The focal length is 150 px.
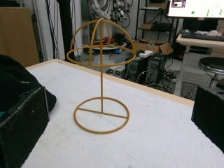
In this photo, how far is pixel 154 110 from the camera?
44.8cm

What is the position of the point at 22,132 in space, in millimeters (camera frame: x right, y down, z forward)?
(-41, 22, 66)

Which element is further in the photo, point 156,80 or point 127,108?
point 156,80

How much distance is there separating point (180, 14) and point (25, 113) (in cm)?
180.6

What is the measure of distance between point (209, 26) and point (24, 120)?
2.494m

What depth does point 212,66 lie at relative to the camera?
1.220 m

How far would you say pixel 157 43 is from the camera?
9.003 ft

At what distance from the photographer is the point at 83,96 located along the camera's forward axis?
506 mm

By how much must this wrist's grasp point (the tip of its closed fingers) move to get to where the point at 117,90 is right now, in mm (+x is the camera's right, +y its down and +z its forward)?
(16, 15, 435)

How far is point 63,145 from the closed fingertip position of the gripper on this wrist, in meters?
0.275

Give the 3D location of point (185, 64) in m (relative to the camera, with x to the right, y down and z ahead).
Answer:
(0.802, -0.219, 1.713)

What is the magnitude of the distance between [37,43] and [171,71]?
5.933ft

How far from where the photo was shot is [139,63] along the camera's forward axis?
1.705m

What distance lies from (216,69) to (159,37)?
2169 mm

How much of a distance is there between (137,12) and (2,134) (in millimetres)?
3424

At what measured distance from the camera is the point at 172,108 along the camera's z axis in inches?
17.99

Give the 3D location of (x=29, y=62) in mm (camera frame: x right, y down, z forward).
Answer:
(-998, -259, 1781)

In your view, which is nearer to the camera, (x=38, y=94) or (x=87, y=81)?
(x=38, y=94)

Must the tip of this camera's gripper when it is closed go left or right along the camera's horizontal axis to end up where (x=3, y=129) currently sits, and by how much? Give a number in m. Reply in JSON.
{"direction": "left", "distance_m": 0.044}

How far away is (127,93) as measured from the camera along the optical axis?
0.527 m

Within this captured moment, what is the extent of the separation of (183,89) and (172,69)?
531 mm

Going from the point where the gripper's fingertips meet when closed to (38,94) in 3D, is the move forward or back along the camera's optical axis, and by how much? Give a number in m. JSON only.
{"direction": "back", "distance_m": 0.031}

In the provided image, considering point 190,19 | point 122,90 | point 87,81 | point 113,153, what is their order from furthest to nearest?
point 190,19, point 87,81, point 122,90, point 113,153

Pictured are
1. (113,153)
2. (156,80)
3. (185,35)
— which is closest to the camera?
(113,153)

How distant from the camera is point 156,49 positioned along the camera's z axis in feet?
8.256

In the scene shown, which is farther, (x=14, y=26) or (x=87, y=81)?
(x=14, y=26)

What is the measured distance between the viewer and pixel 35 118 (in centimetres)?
7.8
